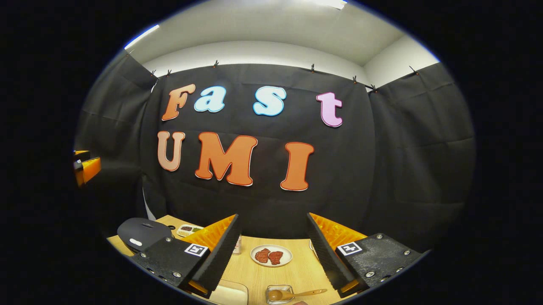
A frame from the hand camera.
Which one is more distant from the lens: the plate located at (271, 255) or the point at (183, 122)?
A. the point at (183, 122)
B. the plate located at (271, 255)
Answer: A.
